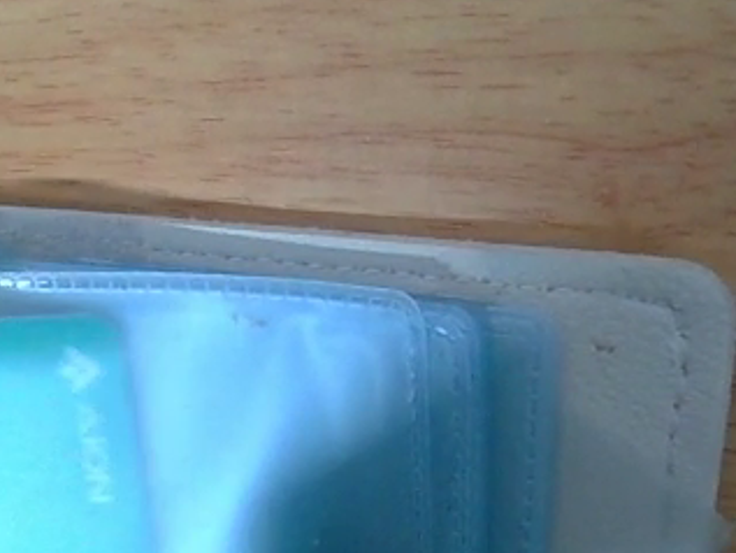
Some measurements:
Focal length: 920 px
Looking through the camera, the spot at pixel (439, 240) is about 3 in away.
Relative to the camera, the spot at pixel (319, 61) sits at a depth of 3 in.
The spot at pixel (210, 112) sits 4 in from the camera.
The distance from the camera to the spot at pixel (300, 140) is 4 in.
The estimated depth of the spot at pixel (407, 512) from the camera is 4 in.
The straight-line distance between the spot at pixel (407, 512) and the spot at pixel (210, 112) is 2 in.
